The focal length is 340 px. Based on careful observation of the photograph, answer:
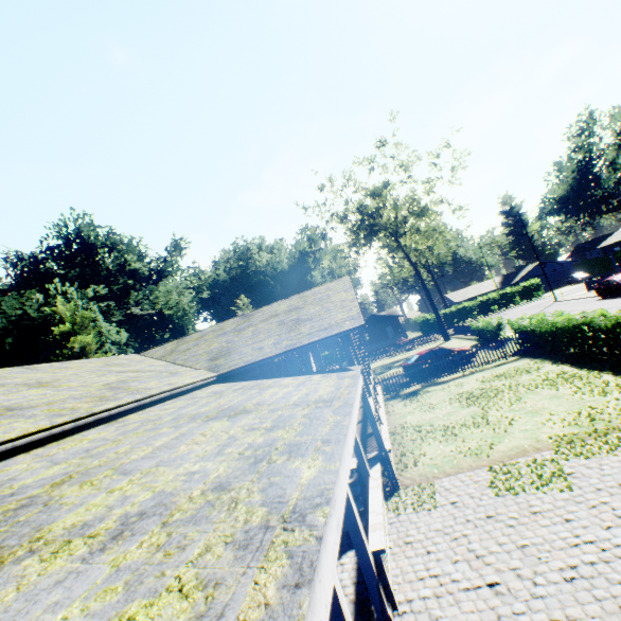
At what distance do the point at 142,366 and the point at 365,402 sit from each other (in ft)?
24.3

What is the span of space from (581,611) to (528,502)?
2.60 meters

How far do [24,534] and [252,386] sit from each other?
572cm

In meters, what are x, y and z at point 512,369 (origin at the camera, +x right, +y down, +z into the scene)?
(10.26, 3.01, 17.40)

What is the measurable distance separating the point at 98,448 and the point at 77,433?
1.42m

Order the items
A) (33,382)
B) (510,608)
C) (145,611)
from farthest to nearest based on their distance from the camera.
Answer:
(33,382) → (510,608) → (145,611)

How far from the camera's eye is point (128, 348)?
36857 mm

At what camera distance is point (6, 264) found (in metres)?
37.3

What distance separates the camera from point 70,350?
29.3 metres

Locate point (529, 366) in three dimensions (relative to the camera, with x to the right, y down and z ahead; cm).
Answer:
(1082, 277, 1694)

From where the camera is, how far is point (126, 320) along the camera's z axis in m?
42.7

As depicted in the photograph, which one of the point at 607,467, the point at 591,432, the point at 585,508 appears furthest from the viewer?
the point at 591,432

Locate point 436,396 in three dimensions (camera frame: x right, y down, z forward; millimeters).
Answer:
(6295, 4357, 17138)

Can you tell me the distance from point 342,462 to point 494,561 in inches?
187

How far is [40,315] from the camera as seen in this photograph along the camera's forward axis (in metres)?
32.7

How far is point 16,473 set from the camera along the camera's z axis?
3.38 metres

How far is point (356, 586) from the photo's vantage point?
619 cm

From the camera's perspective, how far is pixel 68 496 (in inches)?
102

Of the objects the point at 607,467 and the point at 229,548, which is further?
the point at 607,467

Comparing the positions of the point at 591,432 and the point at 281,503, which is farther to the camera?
the point at 591,432

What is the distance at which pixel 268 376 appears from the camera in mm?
9370

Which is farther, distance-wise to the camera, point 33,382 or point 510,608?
point 33,382

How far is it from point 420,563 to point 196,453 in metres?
5.40
